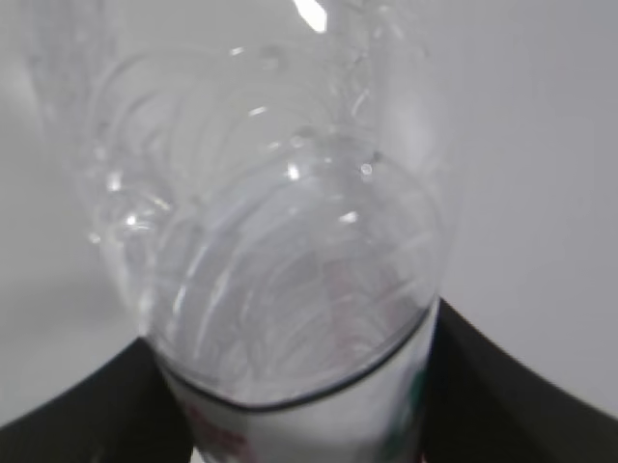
### How far back from the lens is pixel column 507, row 227 (centimeters)? No need to be exact. Write numbers in words.
Thirty-one centimetres

### Is pixel column 453, row 302 less than 10 centimetres away from where the picture was taken?
No

### How far would I have to move to get from pixel column 542, row 313 to pixel column 507, row 227 in a straight line (centimeters)? No need to be exact. Write numbers in words.
Six centimetres

### I'm trying to tell which is farther from the camera, pixel column 120, row 435 or pixel column 581, row 48.
Pixel column 581, row 48

